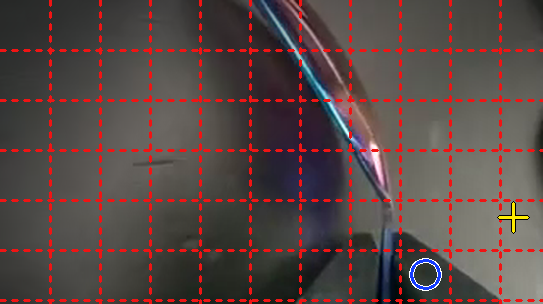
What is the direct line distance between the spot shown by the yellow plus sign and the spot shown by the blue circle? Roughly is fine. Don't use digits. Five centimetres
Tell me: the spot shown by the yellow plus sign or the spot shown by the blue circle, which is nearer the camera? The spot shown by the blue circle
